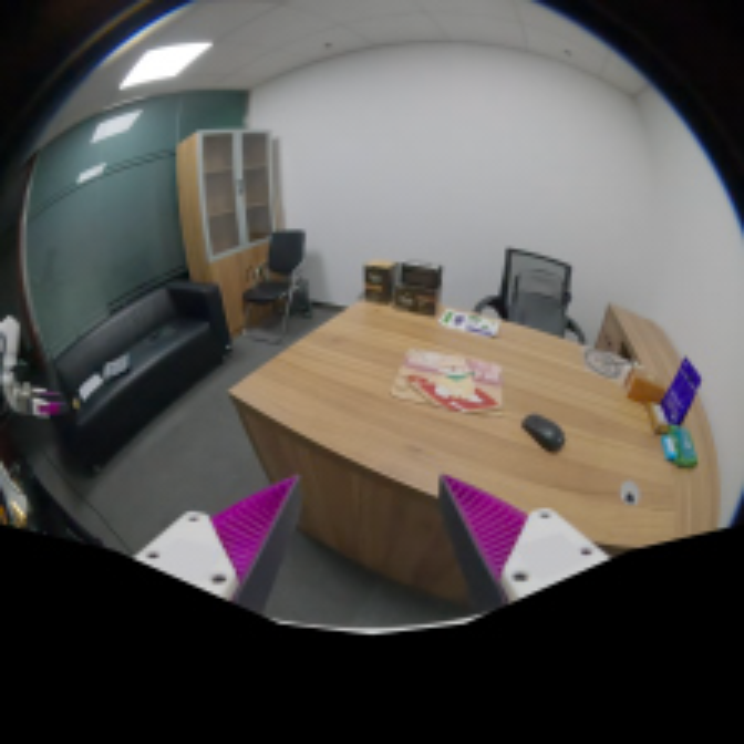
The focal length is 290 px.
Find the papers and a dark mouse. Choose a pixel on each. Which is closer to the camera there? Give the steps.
Papers: pixel (446, 376), depth ≈ 70.5 cm
Dark mouse: pixel (543, 430), depth ≈ 51.4 cm
Comparison: 51.4 < 70.5
Closer to the camera: dark mouse
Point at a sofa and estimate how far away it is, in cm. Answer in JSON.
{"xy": [134, 353], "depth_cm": 149.4}
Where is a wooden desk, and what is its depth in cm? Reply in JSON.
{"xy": [367, 416], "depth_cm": 60.6}
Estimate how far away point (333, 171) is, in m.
1.945
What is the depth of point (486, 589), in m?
0.069
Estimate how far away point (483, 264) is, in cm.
189.7
